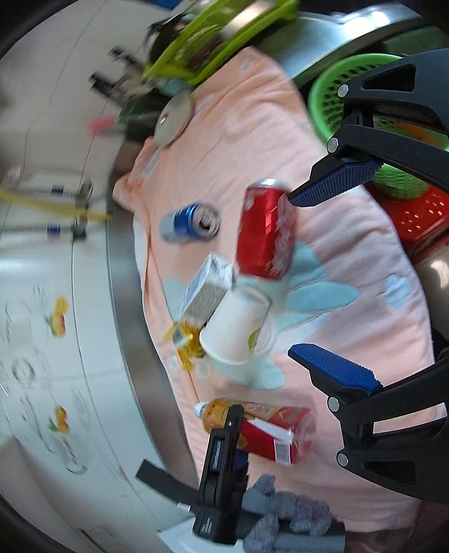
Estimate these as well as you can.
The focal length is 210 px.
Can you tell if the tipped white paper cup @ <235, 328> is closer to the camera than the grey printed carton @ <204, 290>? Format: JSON {"result": true}
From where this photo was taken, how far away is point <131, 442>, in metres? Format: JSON {"result_m": 0.341}
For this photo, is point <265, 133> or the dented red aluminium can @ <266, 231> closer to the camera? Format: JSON {"result": "dented red aluminium can @ <266, 231>"}
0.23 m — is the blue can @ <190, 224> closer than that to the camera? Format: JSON {"result": false}
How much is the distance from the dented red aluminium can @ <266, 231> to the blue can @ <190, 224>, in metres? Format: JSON {"result_m": 0.147}
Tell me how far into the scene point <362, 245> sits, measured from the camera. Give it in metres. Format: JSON {"result_m": 0.199}
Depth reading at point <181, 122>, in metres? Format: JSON {"result_m": 0.434}
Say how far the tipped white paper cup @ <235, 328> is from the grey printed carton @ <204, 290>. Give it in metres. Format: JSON {"result_m": 0.077}
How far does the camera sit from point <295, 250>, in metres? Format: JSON {"result_m": 0.257}
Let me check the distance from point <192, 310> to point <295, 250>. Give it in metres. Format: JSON {"result_m": 0.172}
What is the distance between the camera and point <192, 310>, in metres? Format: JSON {"result_m": 0.314}
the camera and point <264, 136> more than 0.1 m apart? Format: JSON {"result": true}
